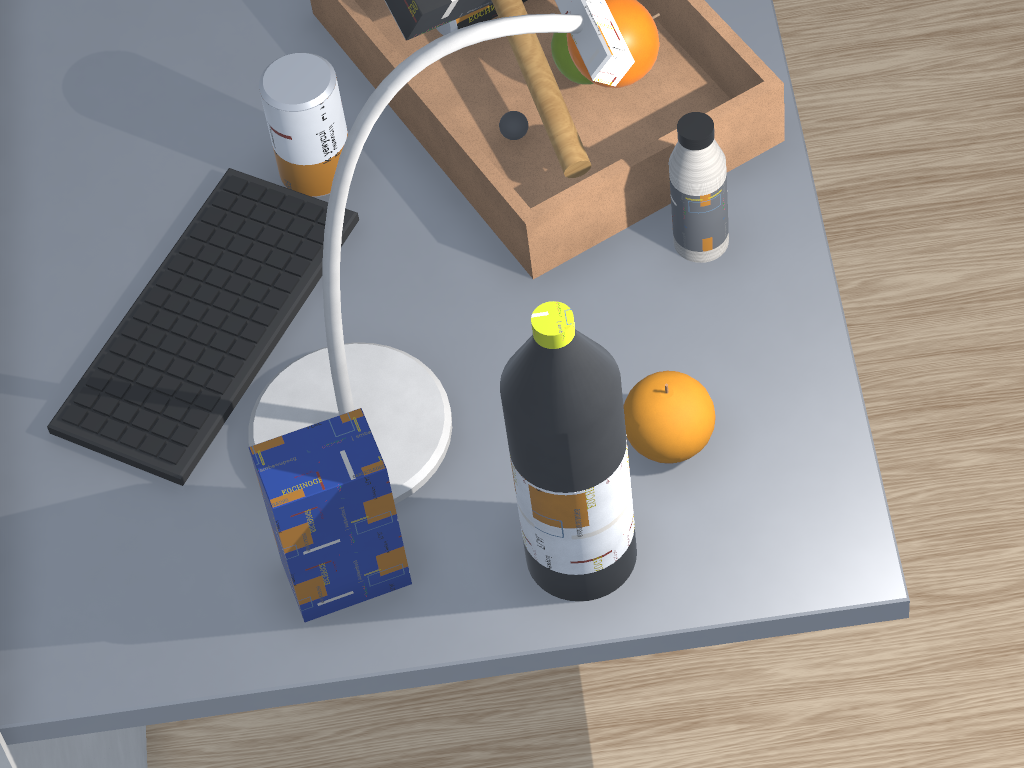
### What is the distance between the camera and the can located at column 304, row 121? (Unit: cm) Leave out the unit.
236

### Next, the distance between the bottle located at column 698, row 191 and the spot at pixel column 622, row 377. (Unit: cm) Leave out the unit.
16

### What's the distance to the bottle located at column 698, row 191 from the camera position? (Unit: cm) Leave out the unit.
229

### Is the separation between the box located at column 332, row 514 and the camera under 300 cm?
Yep

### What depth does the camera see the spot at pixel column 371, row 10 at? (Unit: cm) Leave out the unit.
257

